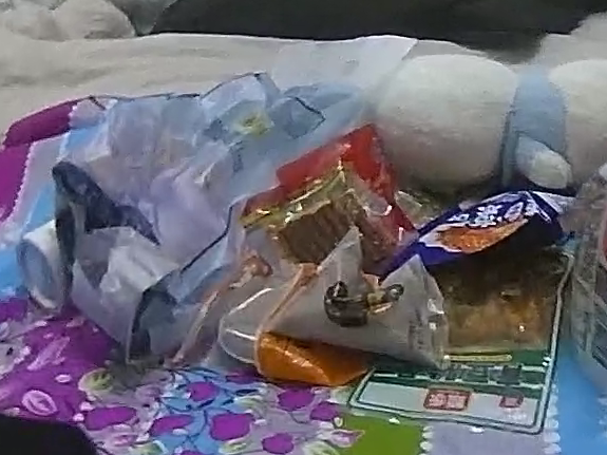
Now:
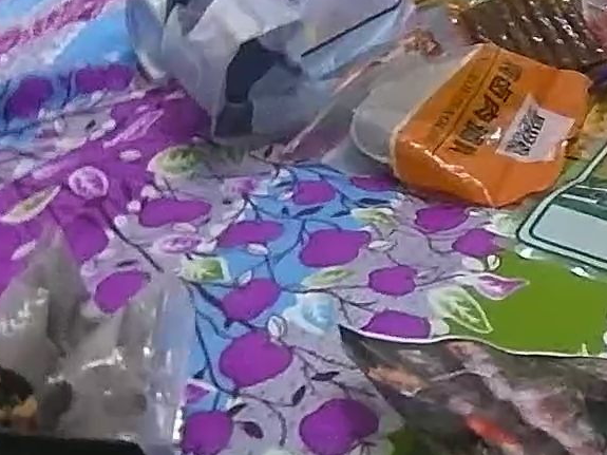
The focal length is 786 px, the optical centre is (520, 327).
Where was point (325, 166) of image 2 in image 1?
[205, 369]
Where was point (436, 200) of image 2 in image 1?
[288, 386]
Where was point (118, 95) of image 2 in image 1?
[24, 324]
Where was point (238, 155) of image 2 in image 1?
[142, 370]
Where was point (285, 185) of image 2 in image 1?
[182, 387]
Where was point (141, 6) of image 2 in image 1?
[31, 250]
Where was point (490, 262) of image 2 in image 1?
[336, 422]
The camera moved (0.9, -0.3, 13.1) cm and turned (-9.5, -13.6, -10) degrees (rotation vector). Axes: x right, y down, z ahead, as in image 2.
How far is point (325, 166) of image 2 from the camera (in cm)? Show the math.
Same point in image 1: (205, 369)
Lens distortion: too large to triangulate
Depth ≈ 31.0 cm
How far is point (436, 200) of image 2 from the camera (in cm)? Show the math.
Same point in image 1: (288, 386)
Lens distortion: too large to triangulate
Depth ≈ 29.4 cm
